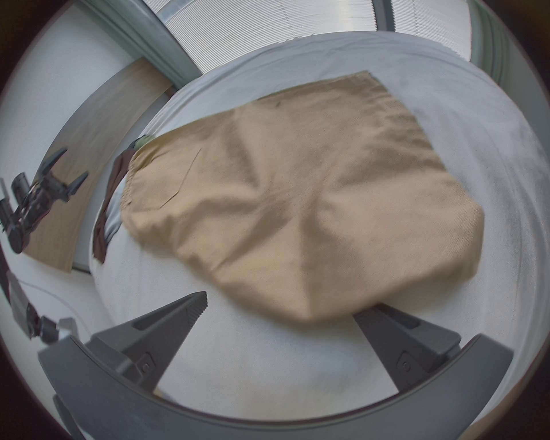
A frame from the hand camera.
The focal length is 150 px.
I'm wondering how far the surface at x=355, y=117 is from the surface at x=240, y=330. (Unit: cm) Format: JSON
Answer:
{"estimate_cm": 23.3}
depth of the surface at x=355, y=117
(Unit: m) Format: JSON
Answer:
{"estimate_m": 0.129}
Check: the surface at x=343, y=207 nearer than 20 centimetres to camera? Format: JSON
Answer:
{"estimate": true}
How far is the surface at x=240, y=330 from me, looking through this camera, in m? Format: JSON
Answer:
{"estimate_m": 0.102}
